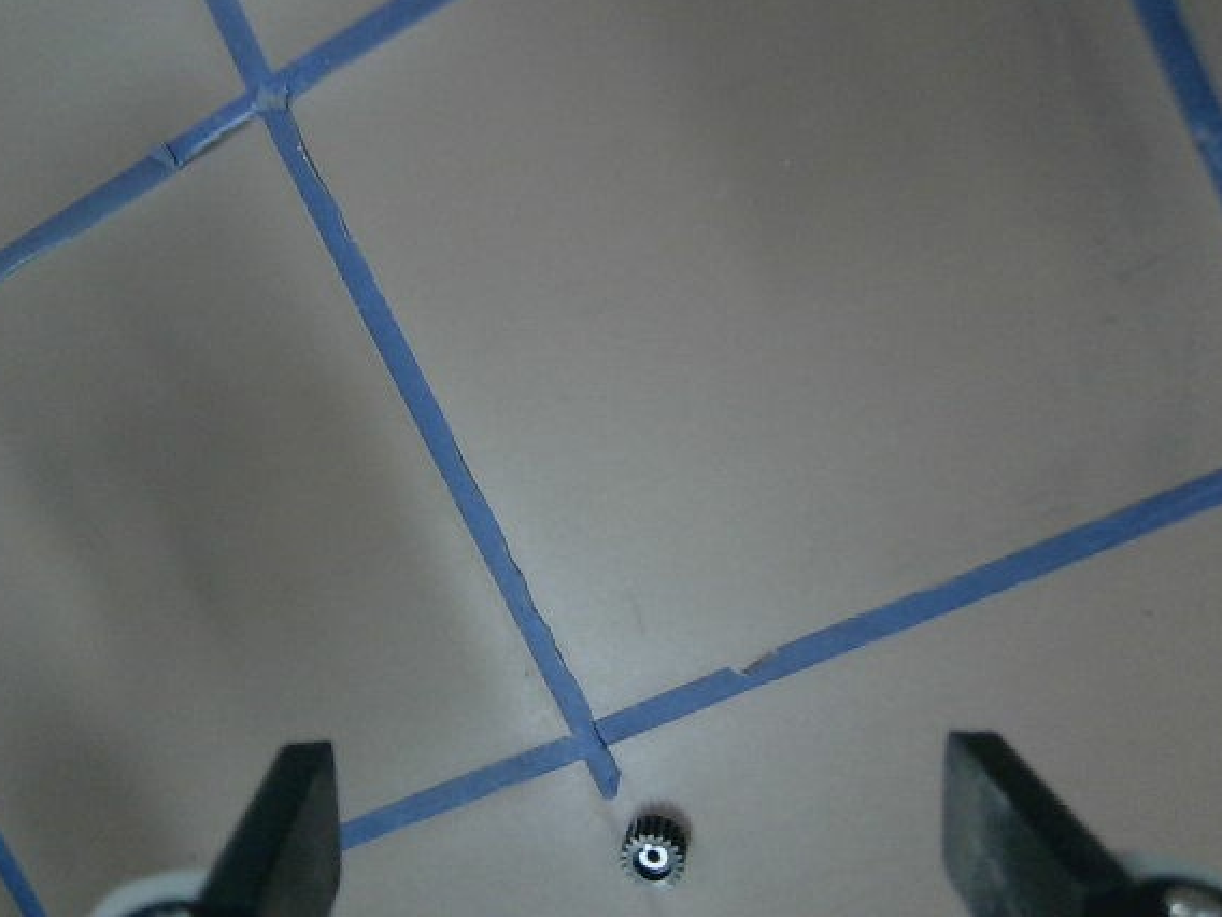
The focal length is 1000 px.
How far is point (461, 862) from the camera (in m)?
0.359
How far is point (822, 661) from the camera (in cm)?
32.4
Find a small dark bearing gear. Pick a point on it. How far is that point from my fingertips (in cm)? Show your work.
Where the fingertips would meet: at (632, 760), depth ≈ 16.0 cm
Small dark bearing gear: at (652, 842), depth ≈ 34.0 cm
Ahead = object depth - fingertip depth = 34.0 - 16.0 = 18.0 cm
Right of the fingertips ≈ 2.0 cm
Down from the fingertips ≈ 9.3 cm
Distance = sqrt(ahead^2 + right^2 + down^2) = sqrt(18.0^2 + 2.0^2 + 9.3^2) = 20.4 cm
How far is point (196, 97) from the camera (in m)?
0.331
